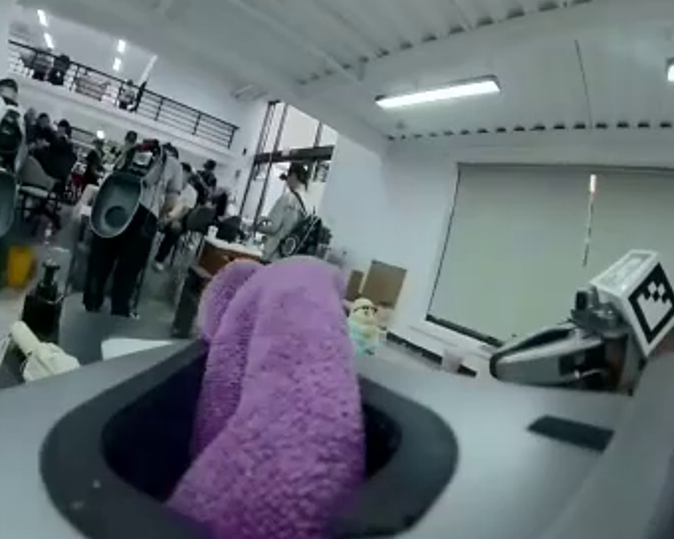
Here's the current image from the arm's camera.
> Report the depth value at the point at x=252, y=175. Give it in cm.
roughly 460.5 centimeters
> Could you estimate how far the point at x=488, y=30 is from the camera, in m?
roughly 1.820 meters
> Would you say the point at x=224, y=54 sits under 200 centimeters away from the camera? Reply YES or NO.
NO
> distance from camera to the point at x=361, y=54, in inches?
roughly 98.1 inches
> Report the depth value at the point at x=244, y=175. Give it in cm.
roughly 457.8 centimeters
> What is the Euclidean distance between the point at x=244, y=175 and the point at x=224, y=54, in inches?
roughly 90.4 inches
